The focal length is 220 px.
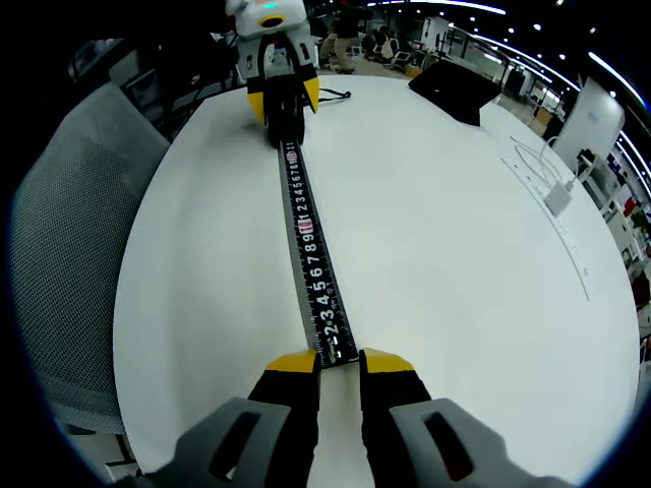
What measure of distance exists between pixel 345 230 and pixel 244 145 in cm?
19.1

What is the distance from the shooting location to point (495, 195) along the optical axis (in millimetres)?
224

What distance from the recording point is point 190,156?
9.63 inches

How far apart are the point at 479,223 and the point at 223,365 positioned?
0.881 feet

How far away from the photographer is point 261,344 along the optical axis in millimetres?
130

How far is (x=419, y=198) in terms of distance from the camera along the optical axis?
0.205 m

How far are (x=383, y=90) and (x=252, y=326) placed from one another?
53.4 centimetres

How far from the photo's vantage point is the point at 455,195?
213 millimetres

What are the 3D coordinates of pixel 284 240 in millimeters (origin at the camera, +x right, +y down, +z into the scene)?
(-40, -8, 173)

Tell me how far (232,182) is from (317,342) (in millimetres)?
186

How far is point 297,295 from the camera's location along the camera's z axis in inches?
5.88

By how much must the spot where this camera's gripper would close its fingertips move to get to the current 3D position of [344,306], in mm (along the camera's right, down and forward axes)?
(3, -26, 8)

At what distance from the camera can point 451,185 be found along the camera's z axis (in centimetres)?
22.2

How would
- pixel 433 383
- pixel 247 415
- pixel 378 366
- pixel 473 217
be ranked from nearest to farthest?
pixel 247 415, pixel 378 366, pixel 433 383, pixel 473 217

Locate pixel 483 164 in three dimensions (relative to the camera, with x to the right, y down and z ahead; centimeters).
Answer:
(23.7, -13.6, 26.2)

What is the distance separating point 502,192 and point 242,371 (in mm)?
360

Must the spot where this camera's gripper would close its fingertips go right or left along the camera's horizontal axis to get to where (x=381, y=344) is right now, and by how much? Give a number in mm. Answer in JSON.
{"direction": "right", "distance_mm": 28}

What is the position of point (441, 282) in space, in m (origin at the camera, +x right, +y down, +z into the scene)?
(0.088, 0.026, 0.158)

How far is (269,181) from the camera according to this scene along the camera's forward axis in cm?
21.0

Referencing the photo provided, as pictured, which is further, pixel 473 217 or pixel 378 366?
pixel 473 217

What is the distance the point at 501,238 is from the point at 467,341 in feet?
0.424

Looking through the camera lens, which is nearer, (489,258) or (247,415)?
(247,415)

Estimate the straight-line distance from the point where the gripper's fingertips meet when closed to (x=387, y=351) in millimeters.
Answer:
33

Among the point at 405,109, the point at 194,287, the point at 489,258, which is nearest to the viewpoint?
the point at 194,287

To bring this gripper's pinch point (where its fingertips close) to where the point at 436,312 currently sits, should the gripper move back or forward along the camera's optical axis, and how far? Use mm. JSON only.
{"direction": "forward", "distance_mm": 20}

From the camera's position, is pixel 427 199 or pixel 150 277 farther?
pixel 427 199

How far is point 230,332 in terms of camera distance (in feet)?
0.433
